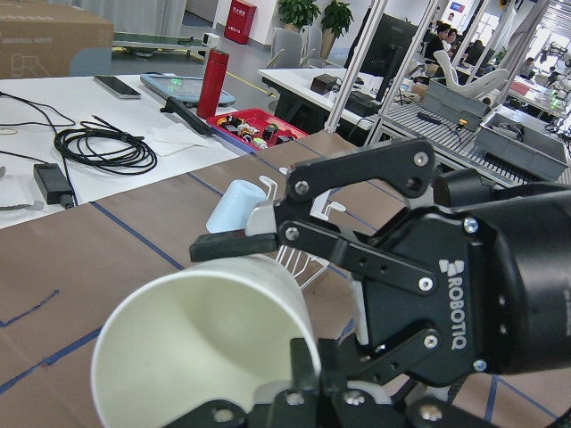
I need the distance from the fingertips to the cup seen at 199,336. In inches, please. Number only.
3
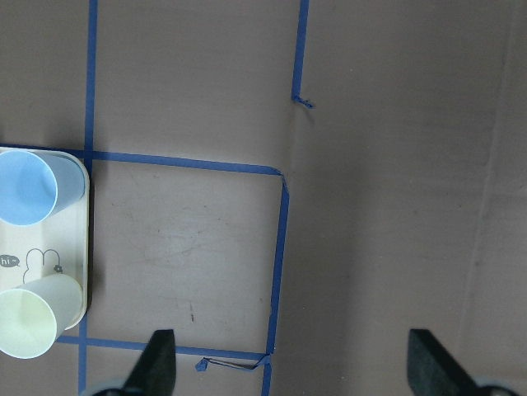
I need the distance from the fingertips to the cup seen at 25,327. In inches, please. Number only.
16
